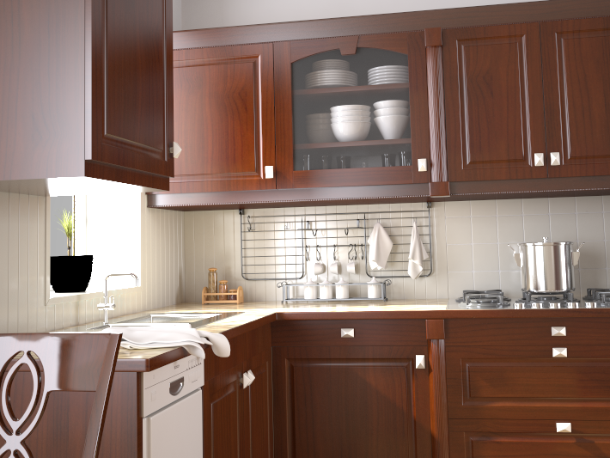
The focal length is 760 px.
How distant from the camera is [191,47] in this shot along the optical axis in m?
3.31

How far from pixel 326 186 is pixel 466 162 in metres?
0.58

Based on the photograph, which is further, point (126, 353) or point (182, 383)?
point (182, 383)

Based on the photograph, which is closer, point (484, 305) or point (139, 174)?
point (139, 174)

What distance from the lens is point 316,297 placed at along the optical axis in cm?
351

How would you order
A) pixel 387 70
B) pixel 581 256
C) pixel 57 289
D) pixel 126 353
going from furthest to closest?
pixel 581 256
pixel 387 70
pixel 57 289
pixel 126 353

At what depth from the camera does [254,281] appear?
12.1 ft

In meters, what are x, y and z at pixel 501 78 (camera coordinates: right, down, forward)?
(0.79, -0.61, 3.01)

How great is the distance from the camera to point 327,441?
3012 millimetres

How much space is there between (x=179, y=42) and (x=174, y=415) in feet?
6.04

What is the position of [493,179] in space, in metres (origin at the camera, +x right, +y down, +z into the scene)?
(0.75, -0.20, 3.01)

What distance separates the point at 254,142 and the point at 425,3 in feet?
3.61

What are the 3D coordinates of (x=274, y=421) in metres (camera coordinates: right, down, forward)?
(-0.12, 0.76, 3.06)

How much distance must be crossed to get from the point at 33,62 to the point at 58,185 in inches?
14.1

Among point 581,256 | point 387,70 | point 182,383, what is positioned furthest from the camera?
point 581,256

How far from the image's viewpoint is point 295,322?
3.05m

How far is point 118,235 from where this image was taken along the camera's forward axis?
10.7 feet

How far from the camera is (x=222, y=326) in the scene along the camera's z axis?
2515 millimetres

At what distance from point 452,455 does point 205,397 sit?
3.62ft

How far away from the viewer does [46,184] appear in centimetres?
209

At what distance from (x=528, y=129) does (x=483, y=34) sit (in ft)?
1.40

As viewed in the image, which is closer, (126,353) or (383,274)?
(126,353)

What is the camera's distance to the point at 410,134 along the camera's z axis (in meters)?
3.08
